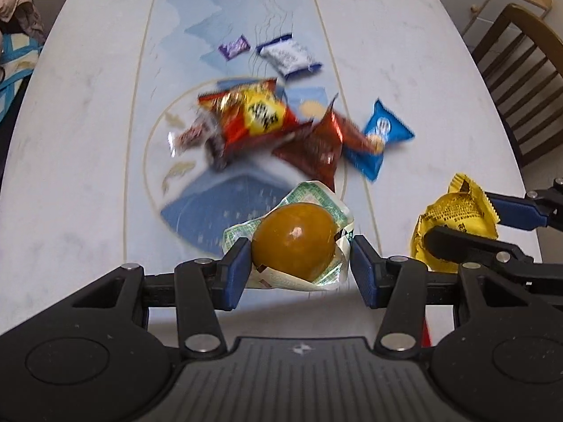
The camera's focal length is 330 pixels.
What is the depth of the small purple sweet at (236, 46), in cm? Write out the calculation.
Actual size ≈ 4.2 cm
Opposite edges: (221, 54), (247, 41)
Apparent size = √((247 − 221)² + (54 − 41)²) = 29 px
Distance from the camera = focal length × actual size / apparent size = 330 × 4.2 / 29 = 47.8 cm
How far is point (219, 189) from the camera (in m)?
0.376
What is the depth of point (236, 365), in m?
0.054
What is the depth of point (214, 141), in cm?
36.5
